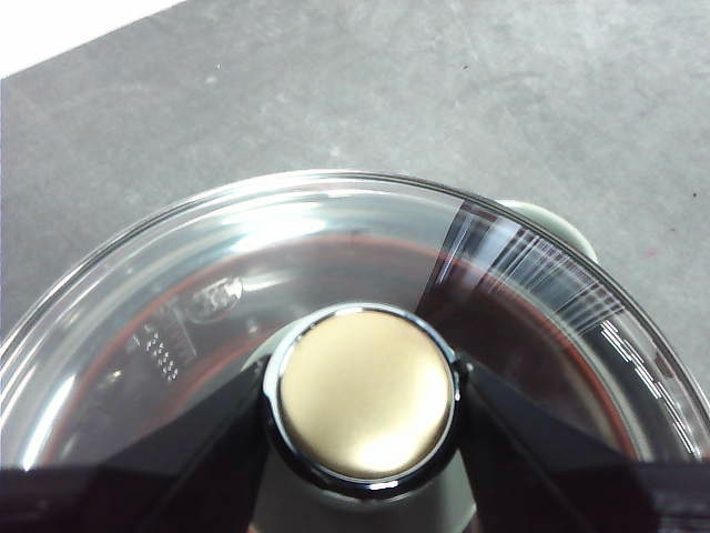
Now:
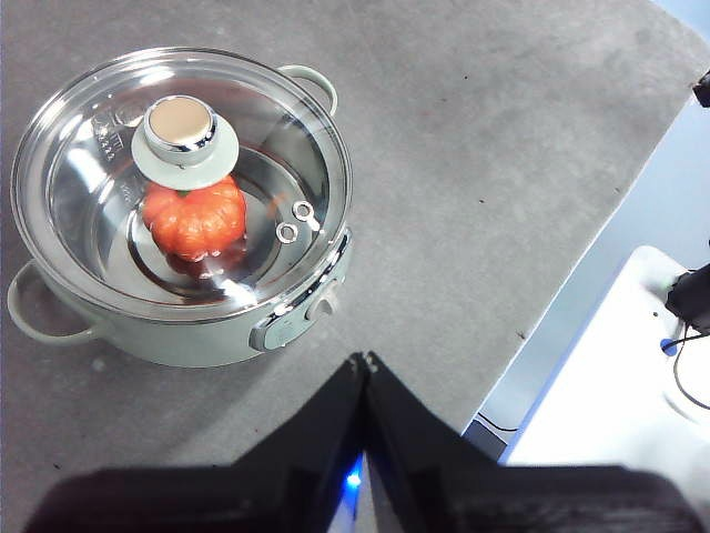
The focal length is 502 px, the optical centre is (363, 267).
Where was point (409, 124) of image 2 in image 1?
[631, 271]
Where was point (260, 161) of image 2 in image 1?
hidden
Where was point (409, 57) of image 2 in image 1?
[604, 169]
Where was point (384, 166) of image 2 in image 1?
hidden
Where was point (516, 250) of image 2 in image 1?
out of view
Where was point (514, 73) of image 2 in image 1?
out of view
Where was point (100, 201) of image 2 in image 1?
hidden
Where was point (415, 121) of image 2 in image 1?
[639, 265]
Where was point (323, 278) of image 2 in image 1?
out of view
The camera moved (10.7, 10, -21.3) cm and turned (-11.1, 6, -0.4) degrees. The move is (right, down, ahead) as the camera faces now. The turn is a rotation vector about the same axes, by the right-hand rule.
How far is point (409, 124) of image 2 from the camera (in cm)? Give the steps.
Match in image 1: (631, 271)
Lens distortion: small
With the camera's turn undone = (631, 271) rotated by (11.1, -6, 0.4) degrees = (571, 176)
Parallax in x = 571 − 409 = 162 px
Pixels from centre = 571 − 363 = 208 px
Depth = (focal length × move right − pixels from centre × move ahead) / parallax = (502 × 10.7 − 208 × (-21.3)) / 162 = (5371.4 − (-4430.4)) / 162 = 9801.8 / 162 = 60.5 cm
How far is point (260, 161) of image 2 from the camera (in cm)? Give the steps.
Match in image 1: hidden, so can't triangulate
Depth by eye ≈ 49.2 cm
